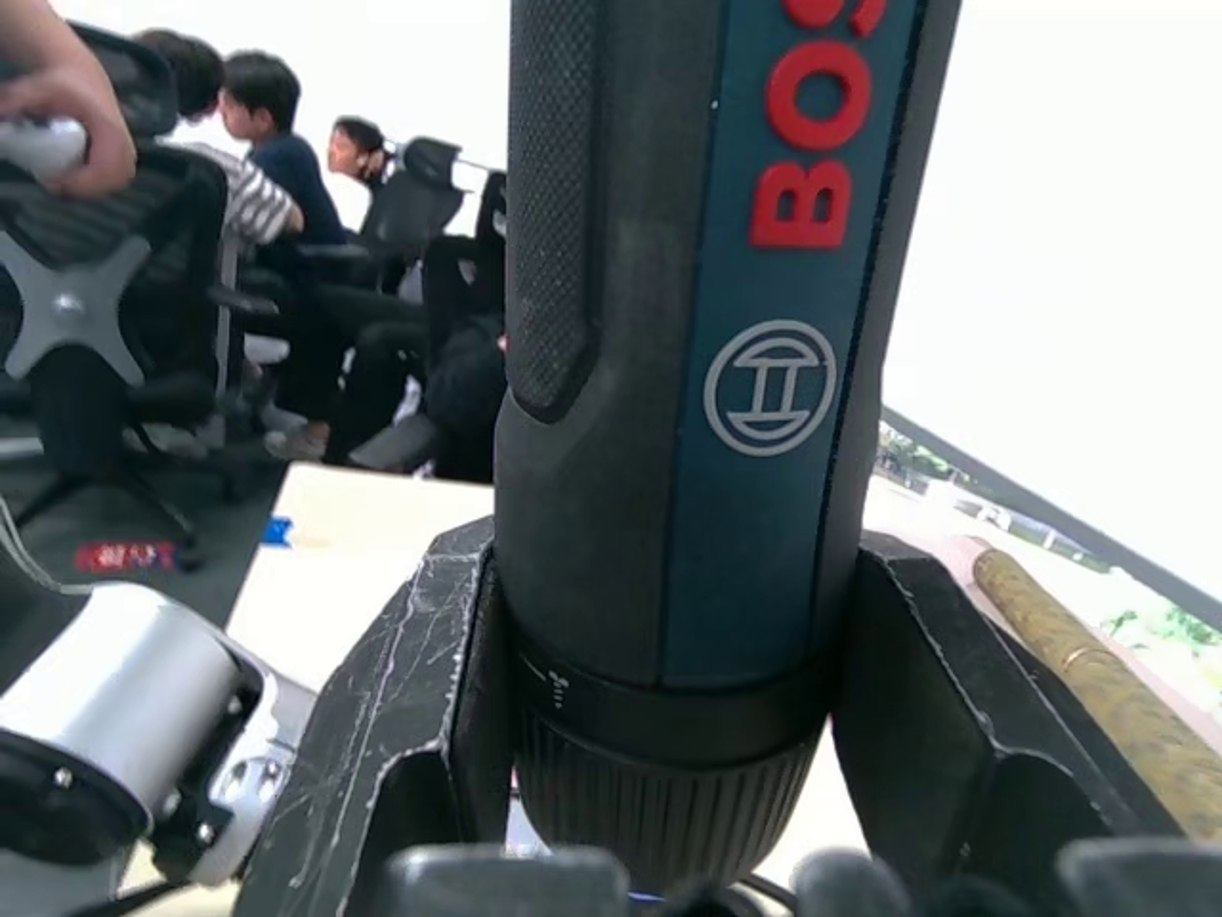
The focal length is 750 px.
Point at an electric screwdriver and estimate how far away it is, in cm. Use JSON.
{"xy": [718, 157], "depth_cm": 5.5}
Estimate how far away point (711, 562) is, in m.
0.066
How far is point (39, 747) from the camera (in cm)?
18.4
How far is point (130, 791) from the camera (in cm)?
19.5
